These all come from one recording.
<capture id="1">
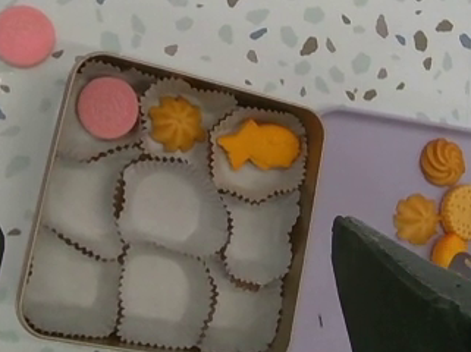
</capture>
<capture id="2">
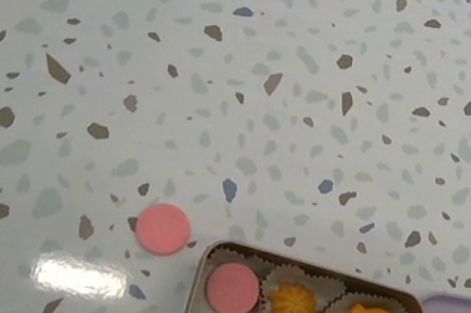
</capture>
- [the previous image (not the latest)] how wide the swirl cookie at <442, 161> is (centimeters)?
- About 3.9 centimeters across.
